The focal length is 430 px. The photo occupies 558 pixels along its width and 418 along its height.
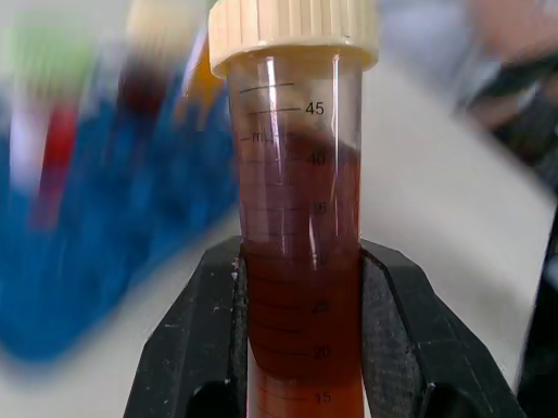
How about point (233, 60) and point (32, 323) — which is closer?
point (233, 60)

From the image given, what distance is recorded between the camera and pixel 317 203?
84mm

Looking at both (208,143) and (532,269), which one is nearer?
(208,143)

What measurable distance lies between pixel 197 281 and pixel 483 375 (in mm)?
48

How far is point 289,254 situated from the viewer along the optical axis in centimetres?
8.5

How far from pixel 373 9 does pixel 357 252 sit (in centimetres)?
4.9

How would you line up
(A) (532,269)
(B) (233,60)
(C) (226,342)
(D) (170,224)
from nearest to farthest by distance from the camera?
(C) (226,342)
(B) (233,60)
(D) (170,224)
(A) (532,269)

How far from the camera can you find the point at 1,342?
18.6cm

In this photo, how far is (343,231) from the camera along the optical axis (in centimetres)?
8.7

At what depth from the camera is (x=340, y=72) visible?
83 mm

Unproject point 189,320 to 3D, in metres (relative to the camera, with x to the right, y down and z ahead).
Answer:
(-0.014, 0.018, 0.067)

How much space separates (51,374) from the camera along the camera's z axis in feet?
0.67

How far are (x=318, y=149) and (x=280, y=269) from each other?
0.081 ft

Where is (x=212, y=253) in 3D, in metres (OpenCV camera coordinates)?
(-0.014, 0.010, 0.092)

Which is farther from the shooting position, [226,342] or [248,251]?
[248,251]

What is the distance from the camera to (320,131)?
0.08m

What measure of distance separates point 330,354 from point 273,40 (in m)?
0.06

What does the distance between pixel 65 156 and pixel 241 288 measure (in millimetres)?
172

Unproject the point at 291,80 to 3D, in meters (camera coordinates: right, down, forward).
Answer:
(0.002, -0.024, 0.081)

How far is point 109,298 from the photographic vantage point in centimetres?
20.8

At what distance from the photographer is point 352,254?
0.09m

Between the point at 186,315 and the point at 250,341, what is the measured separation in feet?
0.09

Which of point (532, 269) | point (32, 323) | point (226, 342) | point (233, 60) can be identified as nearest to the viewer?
point (226, 342)
